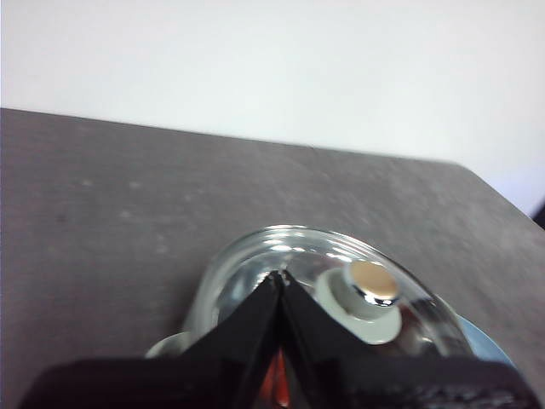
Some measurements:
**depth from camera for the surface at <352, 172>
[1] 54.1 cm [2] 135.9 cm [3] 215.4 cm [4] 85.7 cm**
4

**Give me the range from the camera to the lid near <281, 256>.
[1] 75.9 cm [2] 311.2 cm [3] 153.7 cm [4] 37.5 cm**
4

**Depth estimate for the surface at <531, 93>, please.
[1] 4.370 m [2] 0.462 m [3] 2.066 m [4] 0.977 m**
4

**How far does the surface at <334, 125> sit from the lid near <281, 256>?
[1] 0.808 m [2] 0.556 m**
2

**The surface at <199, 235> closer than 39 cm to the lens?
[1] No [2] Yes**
1

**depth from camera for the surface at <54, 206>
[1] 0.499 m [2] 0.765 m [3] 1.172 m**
1

